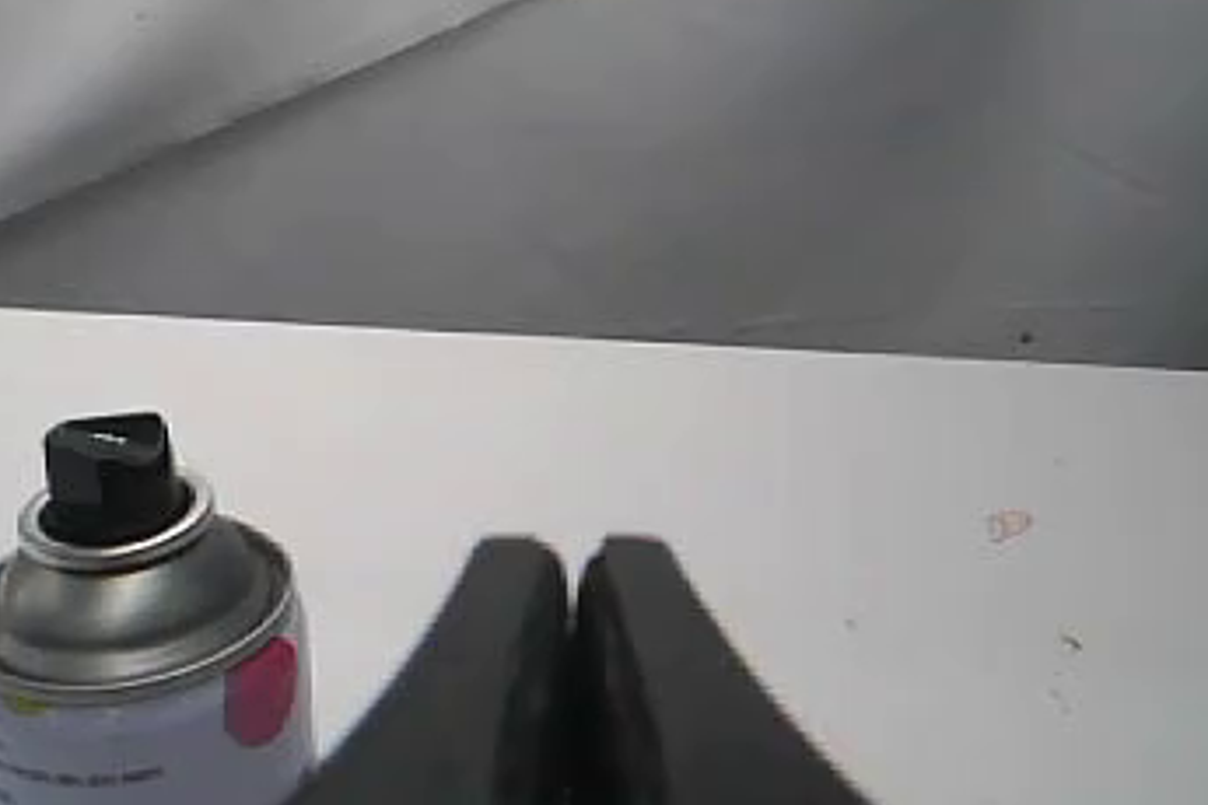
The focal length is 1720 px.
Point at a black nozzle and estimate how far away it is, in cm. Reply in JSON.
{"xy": [110, 470], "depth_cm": 29.4}
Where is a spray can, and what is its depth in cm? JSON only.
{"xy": [134, 652], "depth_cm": 28.6}
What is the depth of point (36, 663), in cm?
28.7
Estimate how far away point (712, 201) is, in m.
1.018
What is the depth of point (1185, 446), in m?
0.625
